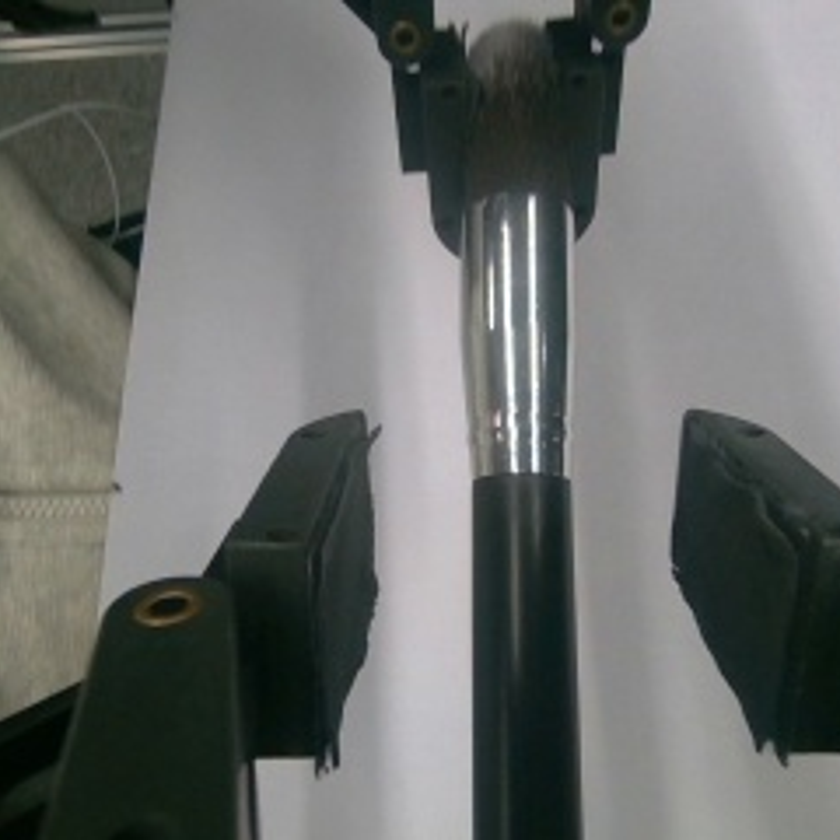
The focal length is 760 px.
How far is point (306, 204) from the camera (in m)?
0.264
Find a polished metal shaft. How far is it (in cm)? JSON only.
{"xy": [516, 222], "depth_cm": 11.8}
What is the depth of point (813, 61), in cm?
28.7
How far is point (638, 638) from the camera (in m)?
0.204
